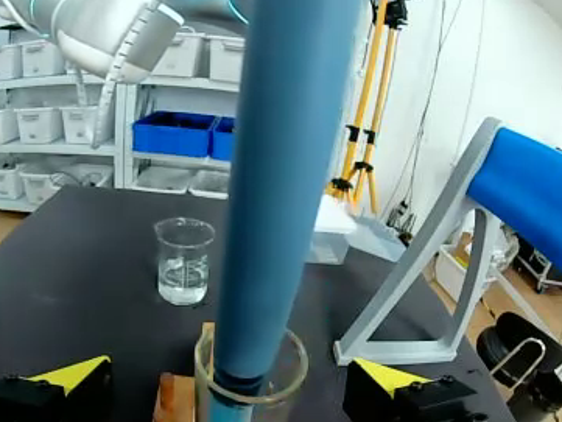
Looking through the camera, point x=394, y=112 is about 2.31m away.
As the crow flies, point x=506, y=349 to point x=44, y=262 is 1.30m.
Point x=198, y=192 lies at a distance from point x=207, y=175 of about 0.35m.
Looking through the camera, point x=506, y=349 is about 0.87m away.
